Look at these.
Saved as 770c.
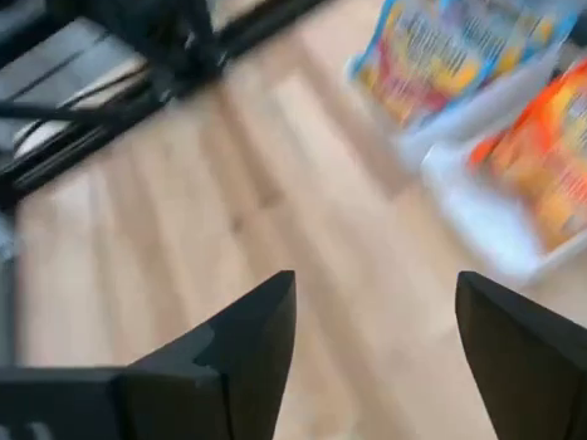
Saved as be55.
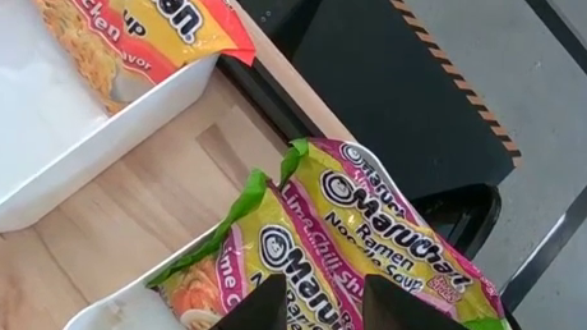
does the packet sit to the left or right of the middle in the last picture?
Left.
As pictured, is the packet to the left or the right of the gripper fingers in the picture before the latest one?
Right.
